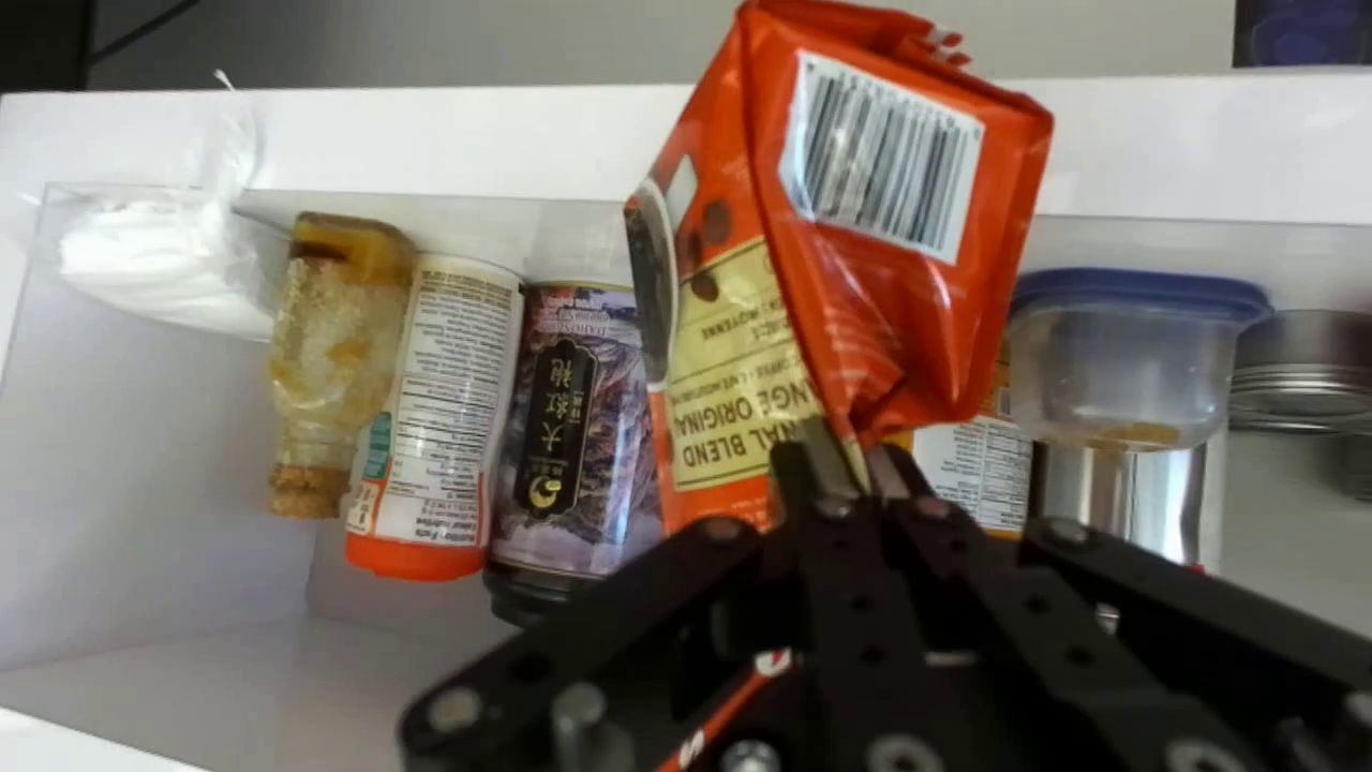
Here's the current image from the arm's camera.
Input: which one is more distant the cork bottle located at (349, 269) or the orange bag located at (831, 207)
Output: Of the two, the cork bottle located at (349, 269) and the orange bag located at (831, 207), the farther is the cork bottle.
Input: Whats the length of the cork bottle located at (349, 269)
Roughly is fine.
Output: At its longest, the cork bottle located at (349, 269) measures roughly 12 centimetres.
Input: How far is the cork bottle located at (349, 269) away from the orange bag located at (831, 207)? Roughly is fine.
Output: The cork bottle located at (349, 269) and the orange bag located at (831, 207) are 23 centimetres apart.
